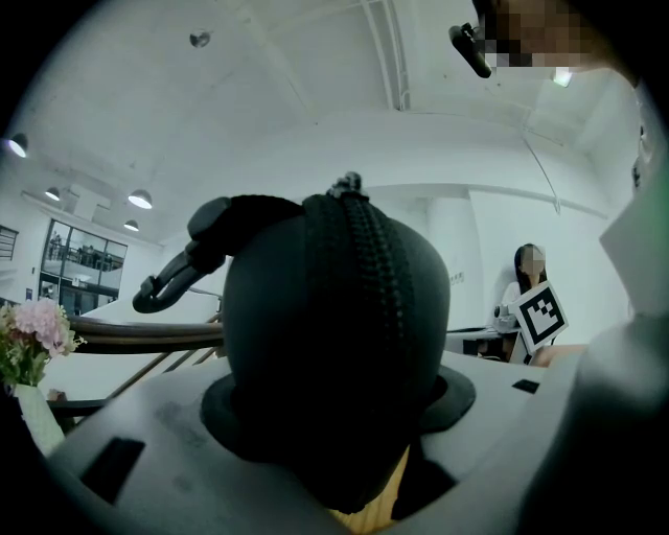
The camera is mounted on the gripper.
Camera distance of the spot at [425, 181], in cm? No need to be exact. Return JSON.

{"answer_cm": 113}

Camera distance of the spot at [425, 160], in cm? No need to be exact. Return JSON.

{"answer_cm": 117}

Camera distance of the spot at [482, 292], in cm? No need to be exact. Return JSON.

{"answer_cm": 91}

